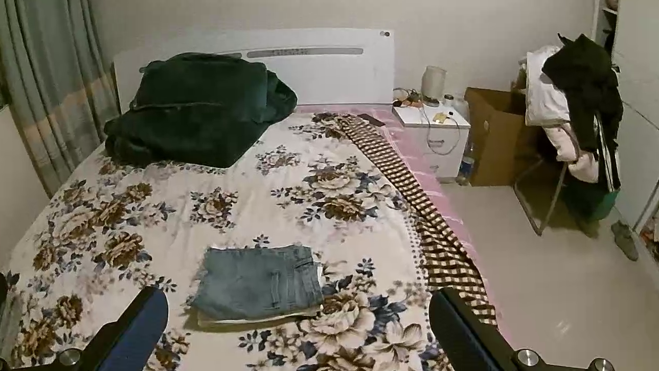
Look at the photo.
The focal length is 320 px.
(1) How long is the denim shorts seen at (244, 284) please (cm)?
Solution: 33 centimeters
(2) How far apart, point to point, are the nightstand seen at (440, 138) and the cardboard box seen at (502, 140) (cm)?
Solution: 49 centimeters
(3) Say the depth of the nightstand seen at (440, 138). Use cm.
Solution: 187 centimeters
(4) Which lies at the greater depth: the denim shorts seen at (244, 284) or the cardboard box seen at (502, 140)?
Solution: the cardboard box
